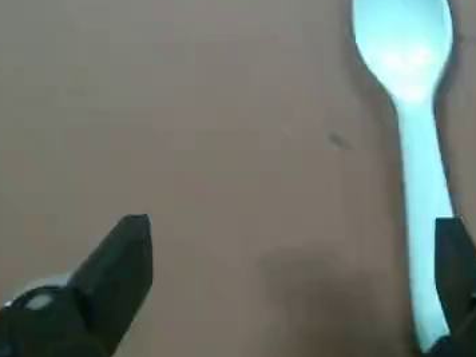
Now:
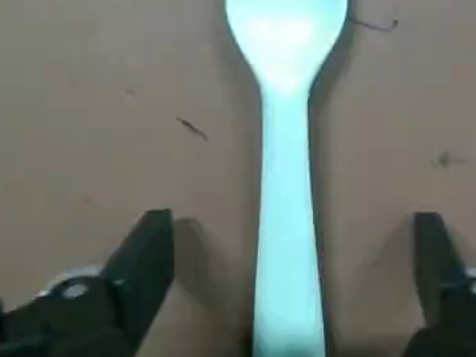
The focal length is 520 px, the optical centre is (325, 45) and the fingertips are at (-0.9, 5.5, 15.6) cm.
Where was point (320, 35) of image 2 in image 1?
[434, 54]
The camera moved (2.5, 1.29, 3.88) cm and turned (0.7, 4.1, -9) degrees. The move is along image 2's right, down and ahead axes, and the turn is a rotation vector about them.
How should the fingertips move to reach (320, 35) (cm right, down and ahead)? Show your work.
Same point in image 1: (434, 54)
Lens distortion: small
With the camera's turn undone = (434, 54) rotated by (-0.7, -4.1, 9) degrees = (393, 74)
Disparity in x = 393 - 320 = 73 px
Pixels from centre = 393 - 325 = 68 px
Depth = (focal length × move right - pixels from centre × move ahead) / disparity = (520 × 2.5 - 68 × 3.88) / 73 = (1300 - 263.84) / 73 = 1036.16 / 73 = 14.2 cm
Right of the camera = (x - centre x) × depth / focal length = (320 - 325) × 14.2 / 520 = -0.1 cm
Down from the camera = (y - centre y) × depth / focal length = (35 - 45) × 14.2 / 520 = -0.3 cm
Offset = (right, down, depth) - fingertips = (-0.1, -0.3, 14.2) - (-0.9, 5.5, 15.6) = (0.8, -5.8, -1.4) cm
Would the fingertips close on that exact spot? no
